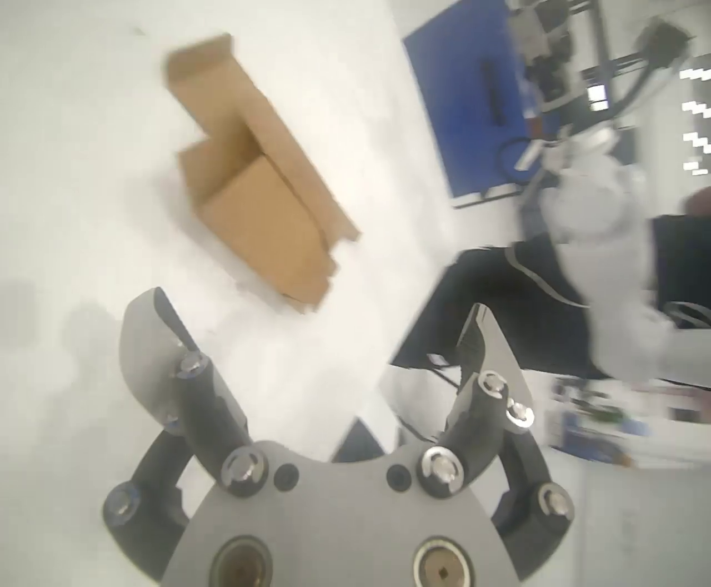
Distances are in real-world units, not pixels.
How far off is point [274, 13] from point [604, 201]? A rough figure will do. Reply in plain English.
Best guess: 44 cm.
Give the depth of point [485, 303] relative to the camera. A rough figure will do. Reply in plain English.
Close to 75 cm.
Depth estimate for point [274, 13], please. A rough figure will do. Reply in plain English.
Approximately 26 cm.
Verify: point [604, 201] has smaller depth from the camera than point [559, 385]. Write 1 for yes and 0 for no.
1
